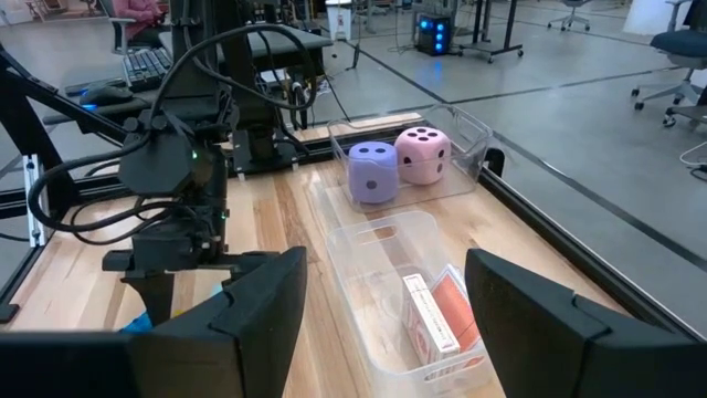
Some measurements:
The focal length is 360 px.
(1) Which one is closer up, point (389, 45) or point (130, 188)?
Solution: point (130, 188)
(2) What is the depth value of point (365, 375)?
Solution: approx. 36.4 centimetres
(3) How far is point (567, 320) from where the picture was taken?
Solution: approx. 6.4 centimetres
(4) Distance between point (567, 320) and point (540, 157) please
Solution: approx. 283.9 centimetres
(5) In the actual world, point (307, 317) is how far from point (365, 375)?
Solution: approx. 9.8 centimetres
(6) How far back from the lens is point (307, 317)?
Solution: approx. 42.6 centimetres
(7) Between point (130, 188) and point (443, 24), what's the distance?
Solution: approx. 512.3 centimetres
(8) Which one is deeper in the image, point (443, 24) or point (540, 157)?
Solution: point (443, 24)
